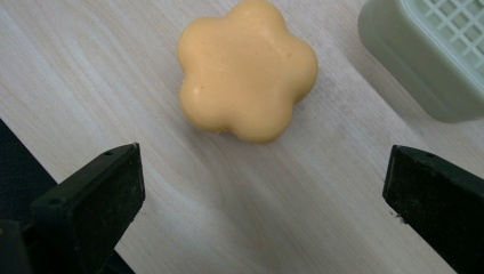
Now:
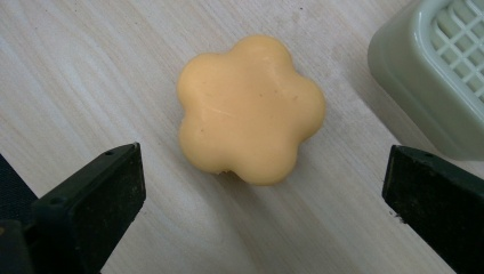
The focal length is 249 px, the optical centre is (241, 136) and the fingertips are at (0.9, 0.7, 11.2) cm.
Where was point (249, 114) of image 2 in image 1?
[246, 70]
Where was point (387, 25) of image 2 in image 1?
out of view
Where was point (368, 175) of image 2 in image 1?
[361, 138]
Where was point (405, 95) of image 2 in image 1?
[395, 60]
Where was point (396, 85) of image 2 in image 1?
[386, 50]
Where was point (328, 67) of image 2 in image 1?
[320, 37]
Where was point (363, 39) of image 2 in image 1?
[353, 10]
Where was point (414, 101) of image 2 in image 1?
[404, 64]
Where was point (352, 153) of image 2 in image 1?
[345, 118]
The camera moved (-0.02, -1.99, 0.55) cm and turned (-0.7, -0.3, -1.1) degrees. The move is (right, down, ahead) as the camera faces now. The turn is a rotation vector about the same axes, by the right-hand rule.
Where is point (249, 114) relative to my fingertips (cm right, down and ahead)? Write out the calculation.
In image 1: (246, 70)
Lens distortion: small
Corrected for the turn = (246, 70) rotated by (0.7, 0.3, 1.1) degrees = (249, 67)
Disparity in y = 67 - 114 = -47 px
Pixels from centre = 67 - 136 = -69 px
Depth = (focal length × move down - pixels from centre × move ahead) / disparity = (249 × (-1.99) - (-69) × 0.55) / (-47) = (-495.51 - (-37.95)) / (-47) = -457.56 / (-47) = 9.7 cm
Right of the camera = (x - centre x) × depth / focal length = (249 - 241) × 9.7 / 249 = 0.3 cm
Down from the camera = (y - centre y) × depth / focal length = (114 - 136) × 9.7 / 249 = -0.9 cm
Offset = (right, down, depth) - fingertips = (0.3, -0.9, 9.7) - (0.9, 0.7, 11.2) = (-0.6, -1.6, -1.5) cm
Between the fingers? no
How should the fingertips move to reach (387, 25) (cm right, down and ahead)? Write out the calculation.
In image 1: out of view, so can't triangulate
Estimated depth ≈ 12.1 cm
Right of the camera = (x - centre x) × depth / focal length = (387 - 241) × 12.1 / 249 = 7.1 cm
Down from the camera = (y - centre y) × depth / focal length = (25 - 136) × 12.1 / 249 = -5.4 cm
Offset = (right, down, depth) - fingertips = (7.1, -5.4, 12.1) - (0.9, 0.7, 11.2) = (6.2, -6.1, 0.9) cm
Between the fingers? no
